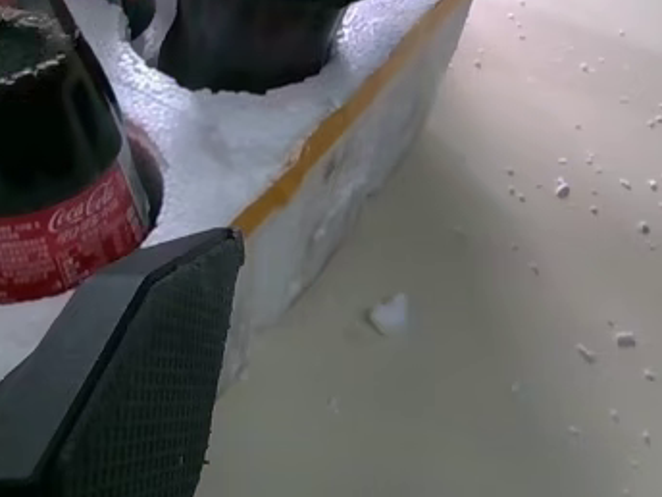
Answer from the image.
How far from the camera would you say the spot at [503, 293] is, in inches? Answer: The camera sees the spot at [503, 293] at a depth of 11.7 inches.
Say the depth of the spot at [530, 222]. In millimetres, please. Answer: The spot at [530, 222] lies at roughly 323 millimetres from the camera.
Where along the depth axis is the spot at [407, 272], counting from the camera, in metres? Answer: Relative to the camera, the spot at [407, 272] sits at a depth of 0.299 metres.
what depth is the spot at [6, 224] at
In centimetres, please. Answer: The range from the camera to the spot at [6, 224] is 16.1 centimetres.
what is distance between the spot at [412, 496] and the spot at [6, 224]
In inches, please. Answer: The distance of the spot at [412, 496] from the spot at [6, 224] is about 5.8 inches.
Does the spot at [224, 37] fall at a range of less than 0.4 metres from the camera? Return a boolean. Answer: true
